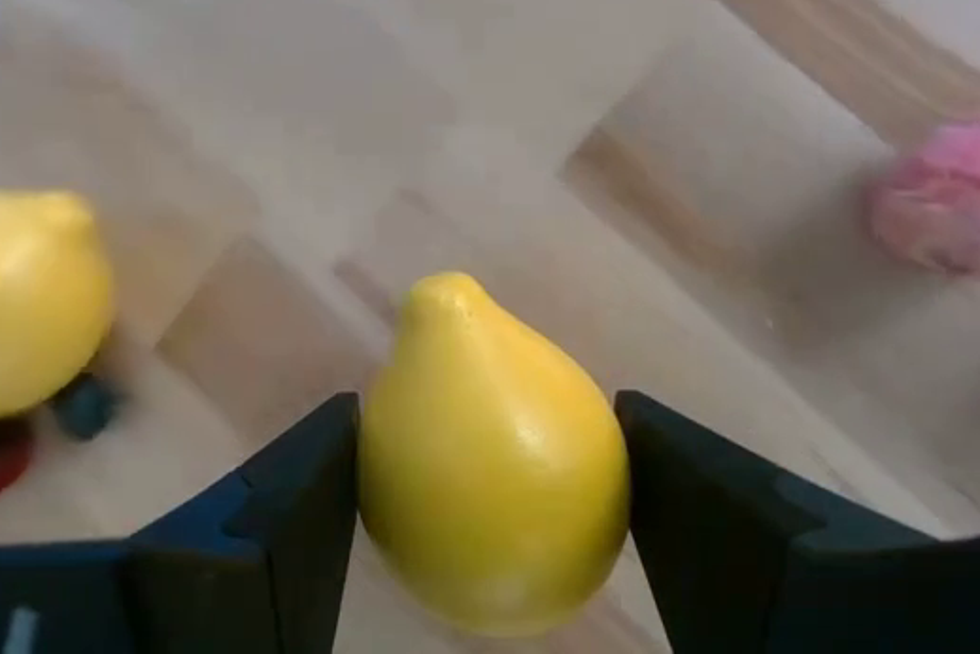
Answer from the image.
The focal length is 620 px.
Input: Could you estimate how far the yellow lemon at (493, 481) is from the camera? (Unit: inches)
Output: Its depth is about 3.2 in.
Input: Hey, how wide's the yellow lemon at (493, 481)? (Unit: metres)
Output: roughly 0.044 m
